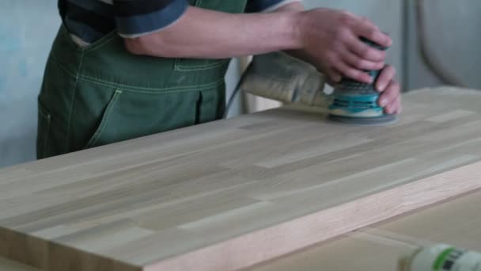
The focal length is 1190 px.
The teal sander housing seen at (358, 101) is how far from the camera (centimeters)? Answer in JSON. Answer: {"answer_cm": 212.8}
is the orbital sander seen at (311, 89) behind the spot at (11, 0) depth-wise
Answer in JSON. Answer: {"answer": false}
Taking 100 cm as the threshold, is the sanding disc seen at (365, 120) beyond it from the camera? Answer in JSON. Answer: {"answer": true}
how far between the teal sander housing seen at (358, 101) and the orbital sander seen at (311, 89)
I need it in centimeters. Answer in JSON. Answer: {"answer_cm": 13.1}
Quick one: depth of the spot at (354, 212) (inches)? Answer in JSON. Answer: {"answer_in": 65.1}
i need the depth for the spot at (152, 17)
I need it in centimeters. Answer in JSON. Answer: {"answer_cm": 194.5}
